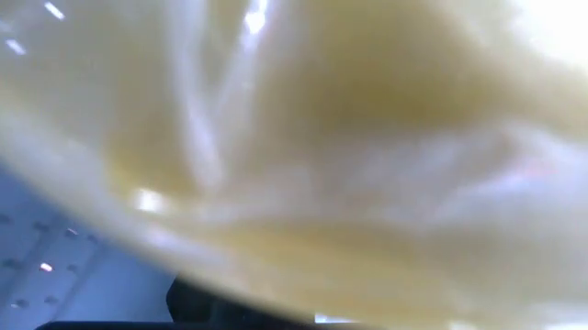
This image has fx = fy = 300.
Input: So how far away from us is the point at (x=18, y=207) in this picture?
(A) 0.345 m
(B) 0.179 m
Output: (B)
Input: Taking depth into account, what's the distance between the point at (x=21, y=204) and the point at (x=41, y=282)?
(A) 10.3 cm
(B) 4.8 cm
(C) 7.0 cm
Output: (C)
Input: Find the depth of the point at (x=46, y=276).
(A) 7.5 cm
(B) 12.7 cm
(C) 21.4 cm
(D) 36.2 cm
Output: (C)
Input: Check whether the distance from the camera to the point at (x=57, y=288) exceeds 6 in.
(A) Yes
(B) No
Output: (A)
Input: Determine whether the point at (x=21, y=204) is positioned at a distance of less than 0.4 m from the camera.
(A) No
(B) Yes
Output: (B)
